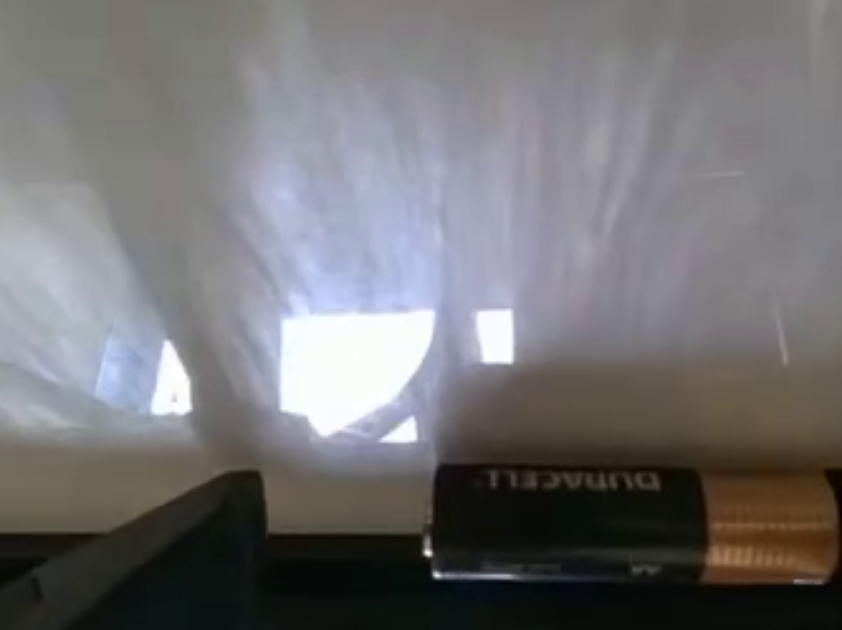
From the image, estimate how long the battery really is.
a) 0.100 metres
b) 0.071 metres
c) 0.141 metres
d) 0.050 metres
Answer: d
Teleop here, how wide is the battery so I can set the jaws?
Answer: 0.014 metres
